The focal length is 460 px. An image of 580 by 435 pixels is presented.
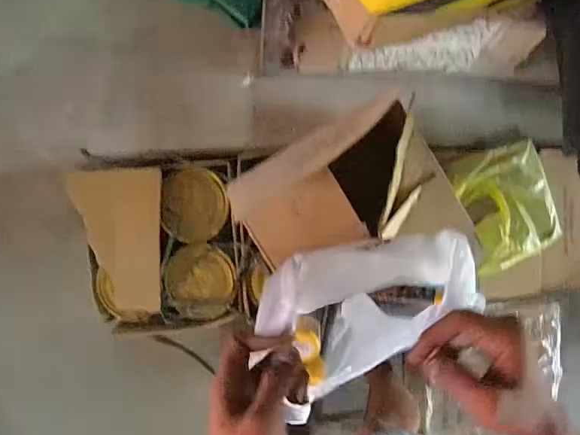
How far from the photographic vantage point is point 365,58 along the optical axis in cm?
90.2

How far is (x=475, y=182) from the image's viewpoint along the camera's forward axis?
931 millimetres

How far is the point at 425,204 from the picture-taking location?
0.770 m

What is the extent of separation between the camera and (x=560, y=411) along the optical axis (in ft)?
0.983

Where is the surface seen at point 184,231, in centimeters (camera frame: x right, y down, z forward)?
(-22.6, 3.0, 97.8)

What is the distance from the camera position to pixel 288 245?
753mm

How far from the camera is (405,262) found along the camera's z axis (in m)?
0.527

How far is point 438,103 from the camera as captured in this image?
1018mm

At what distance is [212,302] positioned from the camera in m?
0.977

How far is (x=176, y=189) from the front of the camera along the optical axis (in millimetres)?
983

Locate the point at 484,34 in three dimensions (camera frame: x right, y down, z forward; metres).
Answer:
(0.387, -0.369, 0.816)
